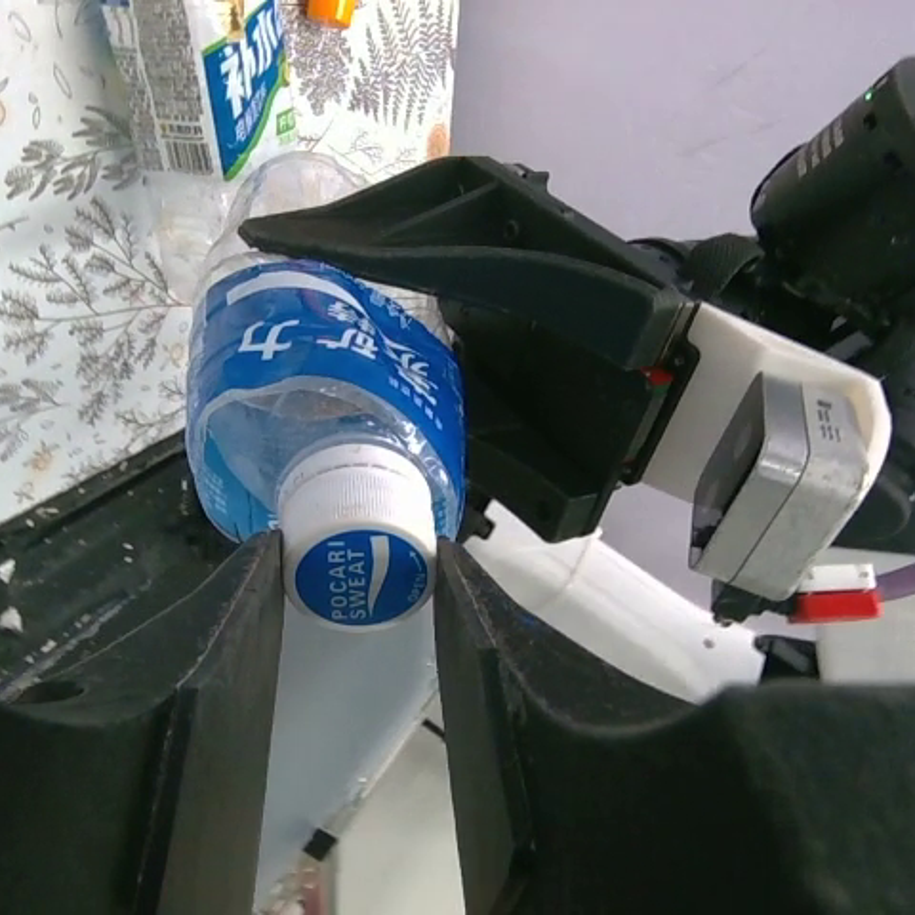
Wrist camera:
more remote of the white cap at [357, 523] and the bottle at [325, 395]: bottle
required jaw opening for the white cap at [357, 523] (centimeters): 2.8
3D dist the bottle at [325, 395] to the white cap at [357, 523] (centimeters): 3.6
